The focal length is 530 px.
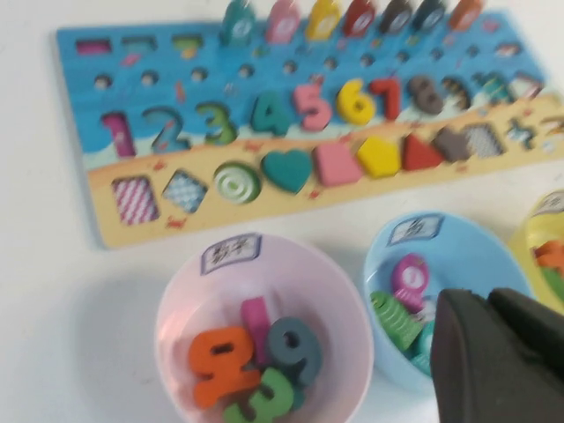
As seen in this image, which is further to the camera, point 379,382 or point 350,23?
point 350,23

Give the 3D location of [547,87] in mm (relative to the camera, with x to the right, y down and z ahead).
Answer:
(266, -130, 544)

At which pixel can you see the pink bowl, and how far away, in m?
(181, 304), 0.305 m

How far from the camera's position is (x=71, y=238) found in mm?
326

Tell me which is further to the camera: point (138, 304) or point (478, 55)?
point (478, 55)

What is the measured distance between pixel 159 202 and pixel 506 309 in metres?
0.28

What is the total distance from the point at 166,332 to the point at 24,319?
3.10 inches

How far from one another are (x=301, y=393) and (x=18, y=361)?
0.15m

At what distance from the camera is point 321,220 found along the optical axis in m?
0.38

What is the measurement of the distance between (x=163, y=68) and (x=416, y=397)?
0.29 m

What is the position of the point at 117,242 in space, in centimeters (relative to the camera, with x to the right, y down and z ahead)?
(-10.1, 1.6, 32.8)

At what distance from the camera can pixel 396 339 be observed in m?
0.34

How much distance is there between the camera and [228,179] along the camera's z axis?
0.38m

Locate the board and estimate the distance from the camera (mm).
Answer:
(79, 53), 390 mm

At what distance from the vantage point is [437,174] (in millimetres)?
437

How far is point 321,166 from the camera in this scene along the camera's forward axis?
1.289ft

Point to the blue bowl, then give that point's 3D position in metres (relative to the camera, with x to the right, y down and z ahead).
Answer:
(467,256), at (0.129, 0.028, 0.378)

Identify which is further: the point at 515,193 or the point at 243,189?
the point at 515,193

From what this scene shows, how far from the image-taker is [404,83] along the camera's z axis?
18.77 inches

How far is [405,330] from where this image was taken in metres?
0.35
